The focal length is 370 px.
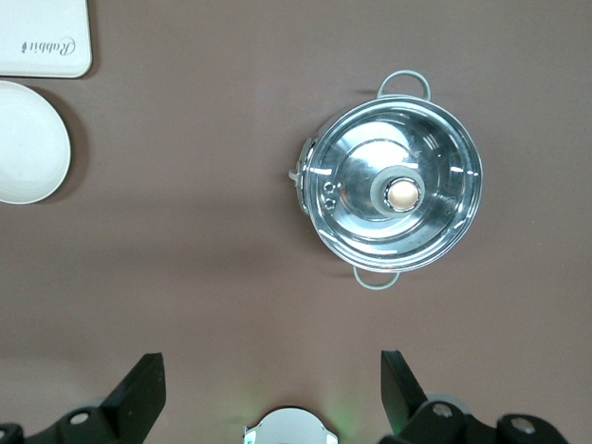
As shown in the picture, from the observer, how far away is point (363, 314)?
685 mm

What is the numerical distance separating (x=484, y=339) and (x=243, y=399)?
48.5cm

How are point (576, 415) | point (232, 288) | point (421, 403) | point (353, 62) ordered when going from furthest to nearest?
point (576, 415)
point (232, 288)
point (353, 62)
point (421, 403)

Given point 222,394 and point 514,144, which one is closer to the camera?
point 514,144

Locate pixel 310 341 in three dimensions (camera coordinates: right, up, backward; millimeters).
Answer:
(28, -227, -699)

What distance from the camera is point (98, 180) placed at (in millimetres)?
639

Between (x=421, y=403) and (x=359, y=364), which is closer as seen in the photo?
(x=421, y=403)

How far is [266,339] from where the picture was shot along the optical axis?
0.70 meters

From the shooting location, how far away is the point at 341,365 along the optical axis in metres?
0.71

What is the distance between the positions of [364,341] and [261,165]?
1.252 feet

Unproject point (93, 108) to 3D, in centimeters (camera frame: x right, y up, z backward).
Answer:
(-33.9, 19.0, -61.2)

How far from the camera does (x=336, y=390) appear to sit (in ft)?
2.37

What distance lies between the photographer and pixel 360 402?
727mm

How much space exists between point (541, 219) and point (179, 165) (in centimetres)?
63.9

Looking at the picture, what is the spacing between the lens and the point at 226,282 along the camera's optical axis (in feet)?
2.22

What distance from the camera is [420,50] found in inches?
23.02

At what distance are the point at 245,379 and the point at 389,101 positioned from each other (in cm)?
56.9
